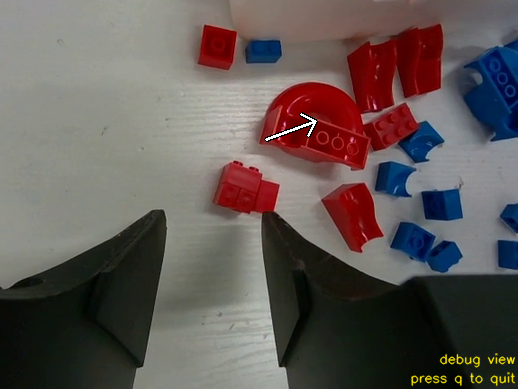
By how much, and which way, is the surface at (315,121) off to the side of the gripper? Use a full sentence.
The left/right gap between the gripper fingers and the surface at (315,121) measures 4.5 centimetres to the right.
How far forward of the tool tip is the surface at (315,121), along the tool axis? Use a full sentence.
Looking down the gripper's axis, the fingertips are behind the surface at (315,121) by 4.2 centimetres.
